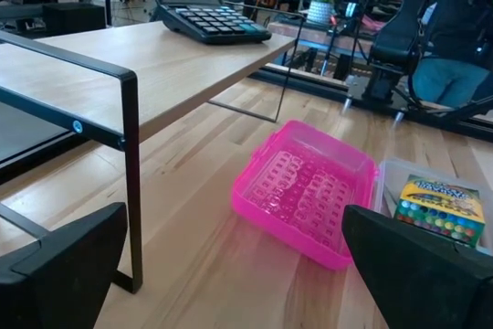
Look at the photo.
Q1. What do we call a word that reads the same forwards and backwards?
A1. It's called a palindrome, like "level".

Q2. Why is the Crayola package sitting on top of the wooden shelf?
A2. It's actually in a pale bin down beside the pink container, not on the shelf.

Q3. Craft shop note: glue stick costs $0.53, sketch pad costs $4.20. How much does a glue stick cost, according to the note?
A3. $0.53

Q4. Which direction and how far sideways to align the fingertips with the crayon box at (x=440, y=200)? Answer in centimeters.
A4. 22.5 centimetres right

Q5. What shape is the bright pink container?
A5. It's a shallow rectangle with rounded corners.

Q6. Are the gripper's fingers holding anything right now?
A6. No, they're empty.

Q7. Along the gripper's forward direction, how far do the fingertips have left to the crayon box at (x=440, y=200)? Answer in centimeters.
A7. 18.1 centimetres

